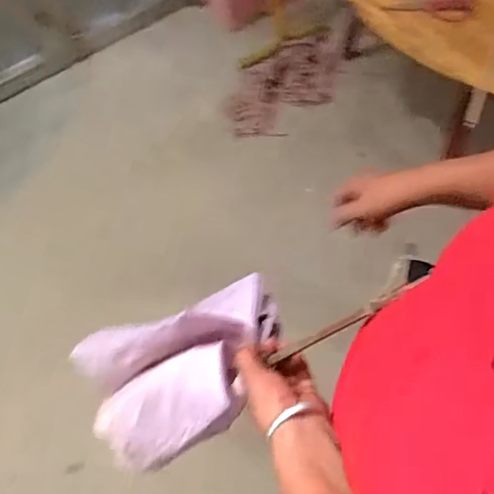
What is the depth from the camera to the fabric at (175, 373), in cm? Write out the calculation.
Edge pixels: (83, 376), (275, 304)
Actual size parallel to the image plane ≈ 21.6 cm
Size in the image = √((275 − 83)² + (376 − 304)²) = 205 px
Focal length ≈ 510 px
Depth = focal length × actual size / size in the image = 510 × 21.6 / 205 = 53.7 cm
